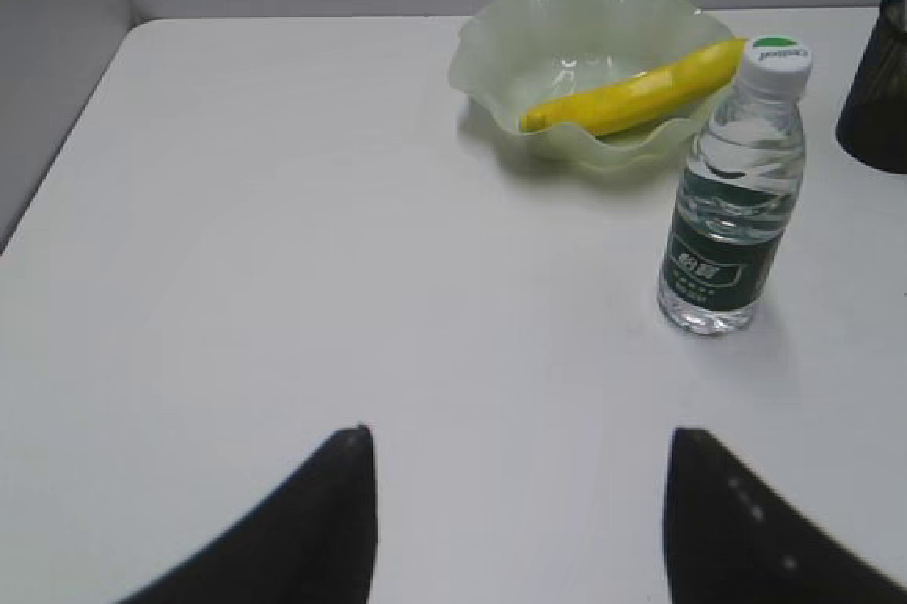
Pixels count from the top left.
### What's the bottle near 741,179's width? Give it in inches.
2.2 inches.

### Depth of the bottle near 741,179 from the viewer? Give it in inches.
14.4 inches.

